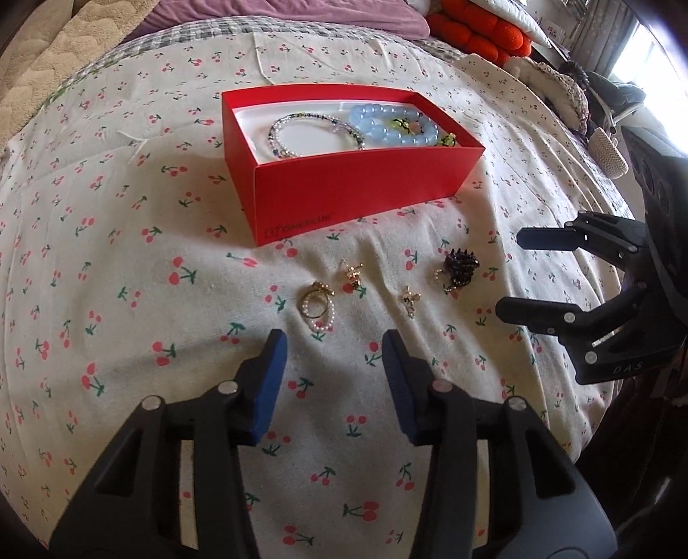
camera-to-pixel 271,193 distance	11.9 cm.
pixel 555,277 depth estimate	19.6 cm.
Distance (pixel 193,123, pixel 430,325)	24.7 cm.
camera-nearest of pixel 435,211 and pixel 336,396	Pixel 336,396.
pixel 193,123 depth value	18.4 cm.
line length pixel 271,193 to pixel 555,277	26.8 cm.
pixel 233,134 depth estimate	12.7 cm.
